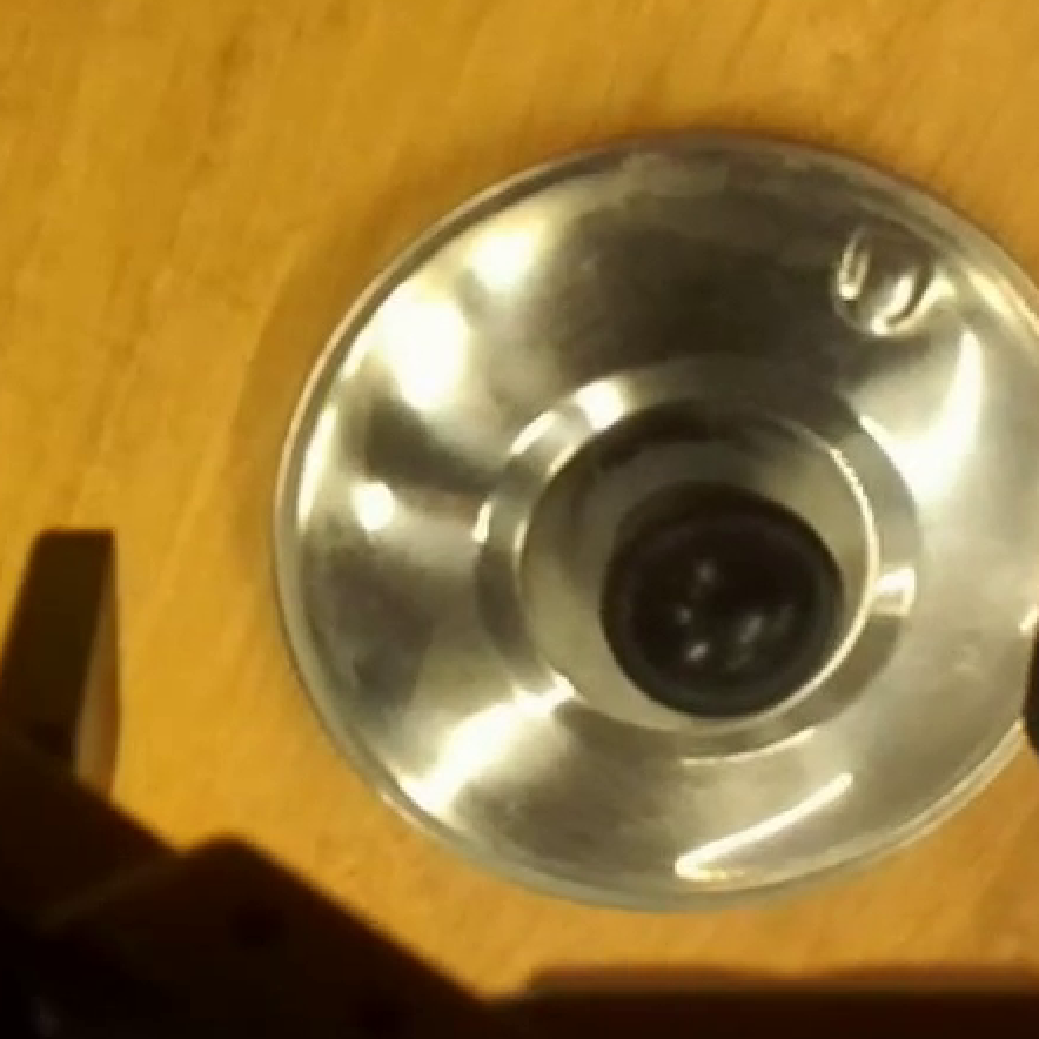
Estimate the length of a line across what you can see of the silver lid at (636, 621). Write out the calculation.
Real size ~ 9.3 cm
Opposite edges: (530, 882), (828, 153)
Size in the image = sqrt((828 - 530)**2 + (882 - 153)**2) = 788 px
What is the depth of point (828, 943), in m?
0.223
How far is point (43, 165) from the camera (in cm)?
19.9
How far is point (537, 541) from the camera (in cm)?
19.4
